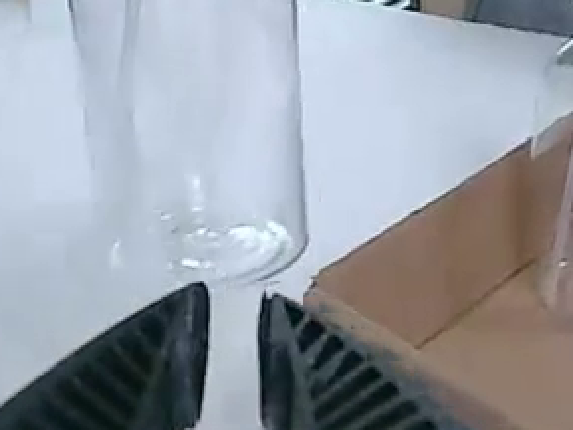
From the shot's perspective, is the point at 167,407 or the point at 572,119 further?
the point at 572,119

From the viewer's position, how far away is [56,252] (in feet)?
1.286

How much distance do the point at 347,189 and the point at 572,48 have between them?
145 mm

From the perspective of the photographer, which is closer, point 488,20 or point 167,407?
point 167,407

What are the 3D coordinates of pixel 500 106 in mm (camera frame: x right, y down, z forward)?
(113, -57, 468)

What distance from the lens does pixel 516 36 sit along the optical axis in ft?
1.779

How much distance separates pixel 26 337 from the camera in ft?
1.145

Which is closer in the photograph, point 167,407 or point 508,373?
point 167,407

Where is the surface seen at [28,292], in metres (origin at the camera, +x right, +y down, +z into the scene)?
(-0.107, 0.032, 0.372)

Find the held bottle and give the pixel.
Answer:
[199, 90]

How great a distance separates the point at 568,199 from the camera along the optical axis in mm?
315

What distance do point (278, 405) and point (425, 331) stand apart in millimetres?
212

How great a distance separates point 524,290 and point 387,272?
0.240 feet

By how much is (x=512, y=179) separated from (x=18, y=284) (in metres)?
0.206

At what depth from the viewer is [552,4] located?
1.851 feet

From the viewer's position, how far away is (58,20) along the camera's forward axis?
62.0 centimetres

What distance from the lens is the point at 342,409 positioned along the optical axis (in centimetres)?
10.8

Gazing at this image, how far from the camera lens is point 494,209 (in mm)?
339
